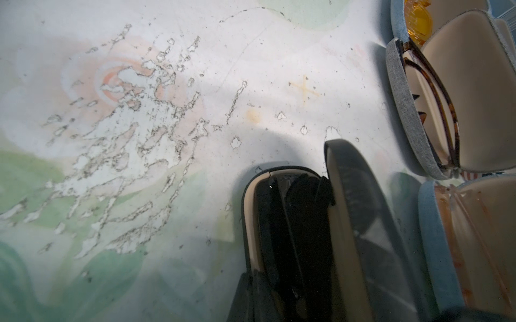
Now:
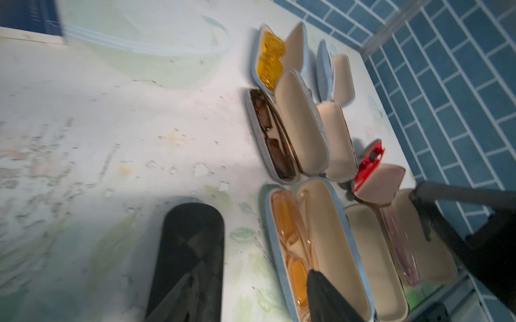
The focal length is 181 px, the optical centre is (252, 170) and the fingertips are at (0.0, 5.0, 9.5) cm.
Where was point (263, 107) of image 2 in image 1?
[409, 68]
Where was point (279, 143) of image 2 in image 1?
[434, 119]
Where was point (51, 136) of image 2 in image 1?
[178, 54]
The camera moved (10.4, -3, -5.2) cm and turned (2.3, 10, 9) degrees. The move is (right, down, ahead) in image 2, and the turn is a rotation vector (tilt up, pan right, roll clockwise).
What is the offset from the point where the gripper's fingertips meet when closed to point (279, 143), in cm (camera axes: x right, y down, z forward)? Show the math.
In image 1: (434, 119)
Lens distortion: small
With the camera's turn undone = (434, 119) rotated by (-2.3, -10, -9) degrees = (370, 112)
Shift in x = 370 − 279 = 91 px
Pixels from centre = 370 − 252 = 118 px
Depth = (focal length × move right − pixels from centre × move ahead) ÷ shift = (181 × 10.4 − 118 × (-5.2)) ÷ 91 = (1882.4 − (-613.6)) ÷ 91 = 2496 ÷ 91 = 27.4 cm
Right of the camera ≈ 4.0 cm
Down from the camera ≈ -3.8 cm
From the fingertips = (right, down, depth) − fingertips = (4.0, -3.8, 27.4) − (0.0, 5.0, 9.5) = (4.0, -8.8, 17.9) cm
Between the fingers? no
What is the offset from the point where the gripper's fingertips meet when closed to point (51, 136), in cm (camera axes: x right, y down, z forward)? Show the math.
In image 1: (178, 54)
Lens distortion: small
With the camera's turn undone = (178, 54) rotated by (-2.3, -10, -9) degrees = (122, 69)
Shift in x = 122 − 51 = 71 px
Pixels from centre = 122 − 252 = -130 px
Depth = (focal length × move right − pixels from centre × move ahead) ÷ shift = (181 × 10.4 − (-130) × (-5.2)) ÷ 71 = (1882.4 − 676) ÷ 71 = 1206.4 ÷ 71 = 17.0 cm
Right of the camera = (x − centre x) × depth ÷ focal length = (51 − 252) × 17.0 ÷ 181 = -18.9 cm
Down from the camera = (y − centre y) × depth ÷ focal length = (136 − 170) × 17.0 ÷ 181 = -3.2 cm
From the fingertips = (right, down, depth) − fingertips = (-18.9, -3.2, 17.0) − (0.0, 5.0, 9.5) = (-18.9, -8.2, 7.5) cm
Between the fingers? no
